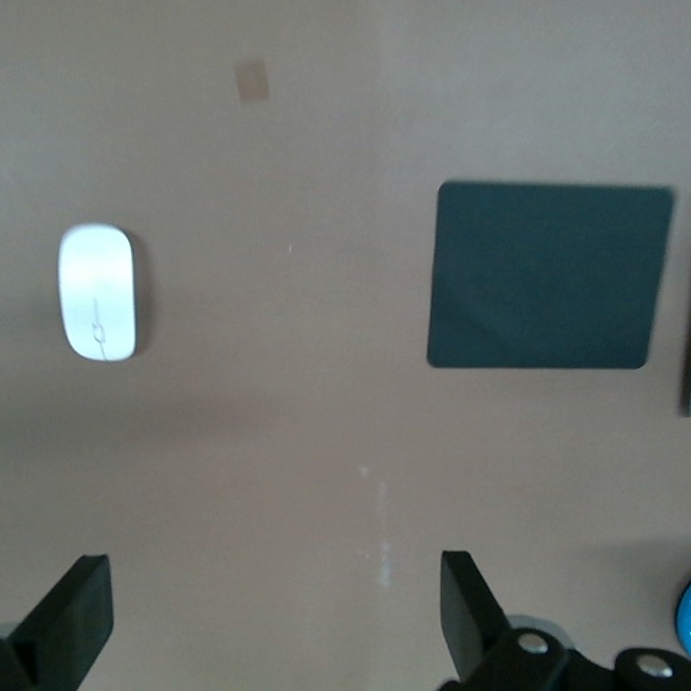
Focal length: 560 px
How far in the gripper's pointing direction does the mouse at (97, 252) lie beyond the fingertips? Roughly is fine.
0.30m.
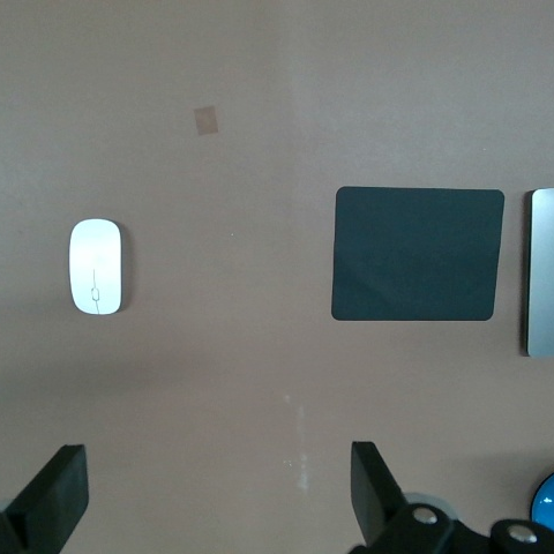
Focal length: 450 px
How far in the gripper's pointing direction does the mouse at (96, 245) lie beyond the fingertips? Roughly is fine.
0.36m.
